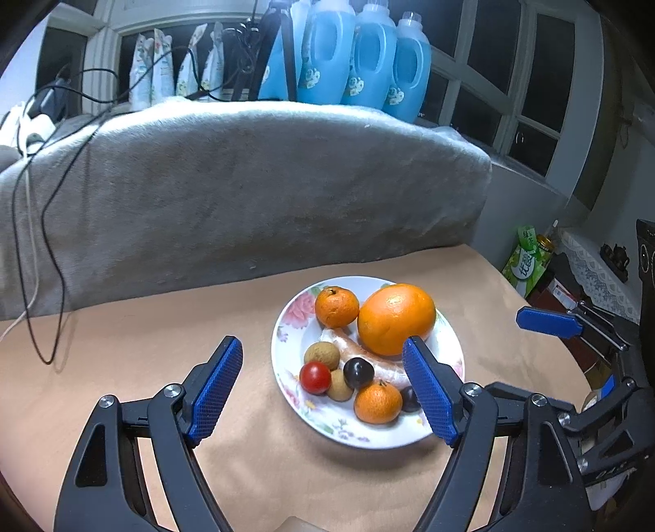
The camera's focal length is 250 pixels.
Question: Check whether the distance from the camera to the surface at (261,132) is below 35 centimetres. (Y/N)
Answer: Y

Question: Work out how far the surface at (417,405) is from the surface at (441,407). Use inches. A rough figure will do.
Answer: approx. 5 inches

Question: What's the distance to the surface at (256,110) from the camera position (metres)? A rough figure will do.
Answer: approx. 0.17 metres

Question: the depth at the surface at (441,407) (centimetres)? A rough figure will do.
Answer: approx. 7 centimetres

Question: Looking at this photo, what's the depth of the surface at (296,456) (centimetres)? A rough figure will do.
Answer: approx. 15 centimetres

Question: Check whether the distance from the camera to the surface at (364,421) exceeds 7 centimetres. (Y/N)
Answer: Y

